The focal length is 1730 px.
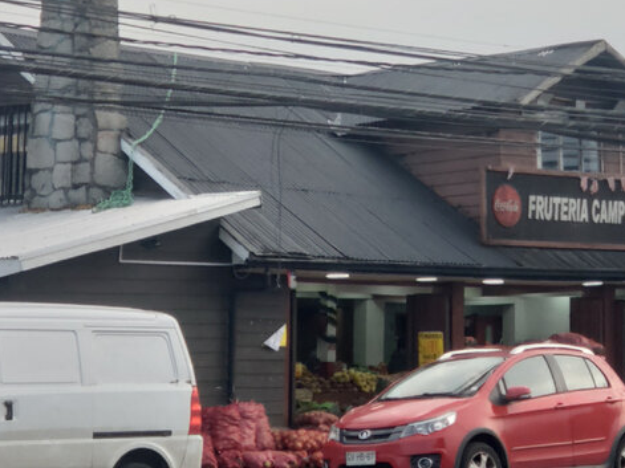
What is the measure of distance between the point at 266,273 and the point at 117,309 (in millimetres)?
5110

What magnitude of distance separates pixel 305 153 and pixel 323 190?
1.62 meters

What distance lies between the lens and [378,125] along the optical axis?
27.8 metres

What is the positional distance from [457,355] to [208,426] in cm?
306

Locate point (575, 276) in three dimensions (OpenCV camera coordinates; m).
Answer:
(3.85, 0.62, 25.38)

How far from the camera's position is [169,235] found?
21.2m

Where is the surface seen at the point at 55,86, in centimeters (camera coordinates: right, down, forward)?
(-356, -203, 2380)

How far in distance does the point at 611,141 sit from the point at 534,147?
1217 millimetres

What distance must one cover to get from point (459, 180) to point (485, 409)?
325 inches

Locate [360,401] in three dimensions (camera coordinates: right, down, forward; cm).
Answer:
(69, 241, 2499)

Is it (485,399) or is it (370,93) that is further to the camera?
(370,93)

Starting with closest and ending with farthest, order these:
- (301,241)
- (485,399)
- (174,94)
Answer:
(485,399)
(301,241)
(174,94)

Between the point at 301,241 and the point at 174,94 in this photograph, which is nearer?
the point at 301,241

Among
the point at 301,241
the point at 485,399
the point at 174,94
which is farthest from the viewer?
the point at 174,94

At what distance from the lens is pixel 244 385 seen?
21729 mm

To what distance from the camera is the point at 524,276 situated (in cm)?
2475

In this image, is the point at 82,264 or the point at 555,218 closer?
the point at 82,264

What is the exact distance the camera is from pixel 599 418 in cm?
1968

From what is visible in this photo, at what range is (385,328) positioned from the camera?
2760cm

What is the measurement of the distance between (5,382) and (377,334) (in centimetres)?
1269

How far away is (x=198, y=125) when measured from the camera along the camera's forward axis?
25748 millimetres

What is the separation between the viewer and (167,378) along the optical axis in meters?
16.6

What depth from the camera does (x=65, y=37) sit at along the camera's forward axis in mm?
23765
